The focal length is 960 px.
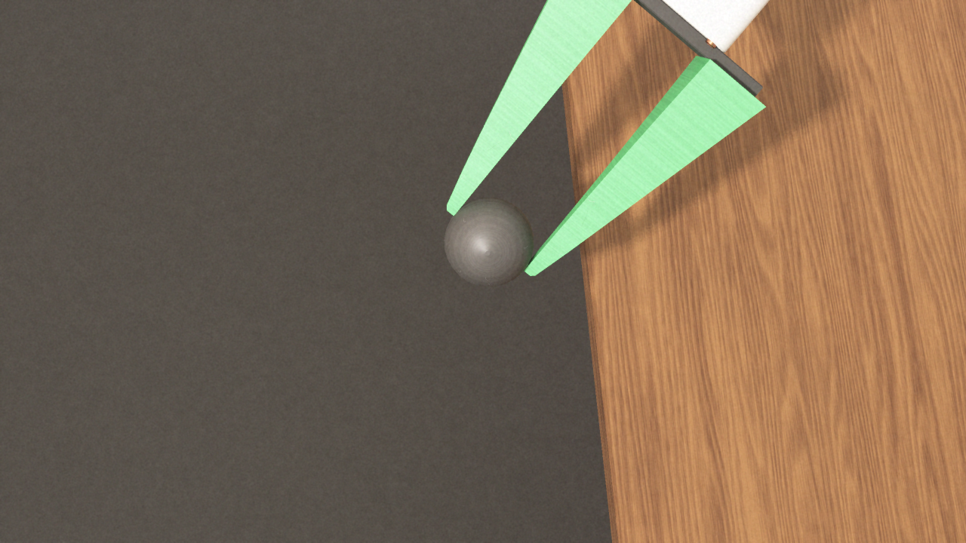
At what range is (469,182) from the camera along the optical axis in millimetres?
416

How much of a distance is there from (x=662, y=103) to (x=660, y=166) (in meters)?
0.027

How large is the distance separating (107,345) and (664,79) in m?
0.844

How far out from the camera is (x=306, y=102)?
1.244m

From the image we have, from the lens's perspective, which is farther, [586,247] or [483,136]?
[586,247]

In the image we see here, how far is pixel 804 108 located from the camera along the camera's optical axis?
0.590 metres

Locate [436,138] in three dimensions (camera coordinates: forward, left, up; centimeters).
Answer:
(123.7, 6.0, 17.2)

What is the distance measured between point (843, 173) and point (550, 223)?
64.8cm

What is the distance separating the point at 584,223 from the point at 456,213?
5.6cm

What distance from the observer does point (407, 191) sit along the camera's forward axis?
122.2 centimetres

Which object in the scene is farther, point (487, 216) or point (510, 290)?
point (510, 290)

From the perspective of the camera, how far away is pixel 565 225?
41.9 cm

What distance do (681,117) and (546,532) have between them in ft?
2.725

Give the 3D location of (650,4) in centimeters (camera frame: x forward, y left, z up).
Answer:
(38.9, -6.8, 10.9)

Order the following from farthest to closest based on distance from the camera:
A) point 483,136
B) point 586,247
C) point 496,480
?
point 496,480 > point 586,247 > point 483,136

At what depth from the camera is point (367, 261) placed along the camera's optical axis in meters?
1.203

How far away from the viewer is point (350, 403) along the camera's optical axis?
1.166m

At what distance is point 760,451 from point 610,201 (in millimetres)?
215

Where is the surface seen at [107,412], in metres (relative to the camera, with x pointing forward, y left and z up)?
(1.160, 0.454, -0.170)

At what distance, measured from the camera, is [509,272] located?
414 millimetres

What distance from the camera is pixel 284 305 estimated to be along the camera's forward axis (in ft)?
3.904

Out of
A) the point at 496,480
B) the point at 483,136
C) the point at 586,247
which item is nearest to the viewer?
the point at 483,136

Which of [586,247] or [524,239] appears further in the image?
[586,247]
